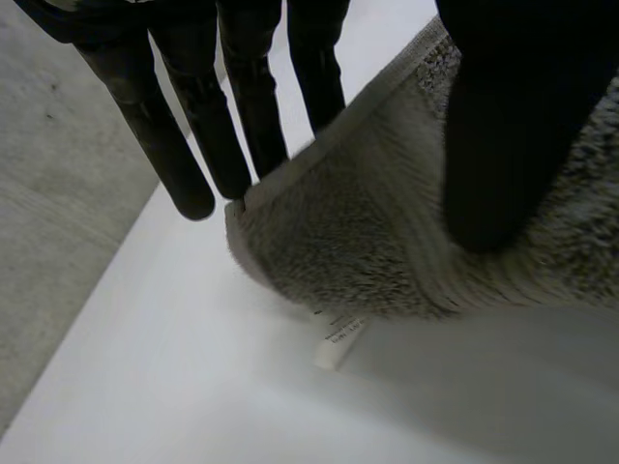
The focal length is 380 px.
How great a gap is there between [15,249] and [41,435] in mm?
218

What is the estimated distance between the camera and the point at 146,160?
54.3 cm

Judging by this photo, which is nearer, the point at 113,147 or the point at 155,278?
the point at 155,278

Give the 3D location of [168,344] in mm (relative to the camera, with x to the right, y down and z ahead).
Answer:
(-91, 70, 243)

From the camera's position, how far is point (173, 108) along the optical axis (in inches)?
22.56

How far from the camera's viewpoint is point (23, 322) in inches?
16.95

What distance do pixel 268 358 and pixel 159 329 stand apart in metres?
0.129

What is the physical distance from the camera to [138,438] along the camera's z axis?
207 millimetres

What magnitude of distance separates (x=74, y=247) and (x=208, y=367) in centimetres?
37.0

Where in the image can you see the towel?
(386,251)

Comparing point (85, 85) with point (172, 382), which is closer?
point (172, 382)

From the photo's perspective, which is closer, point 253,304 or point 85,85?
point 253,304

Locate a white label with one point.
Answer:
[338,343]

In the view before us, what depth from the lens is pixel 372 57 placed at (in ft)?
0.879

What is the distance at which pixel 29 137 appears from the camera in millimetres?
451

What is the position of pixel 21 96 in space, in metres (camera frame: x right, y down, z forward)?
(-0.345, -0.166, 0.450)

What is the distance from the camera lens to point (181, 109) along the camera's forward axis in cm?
57.8

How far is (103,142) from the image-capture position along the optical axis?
0.506 meters

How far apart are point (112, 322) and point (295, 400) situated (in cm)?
27.0
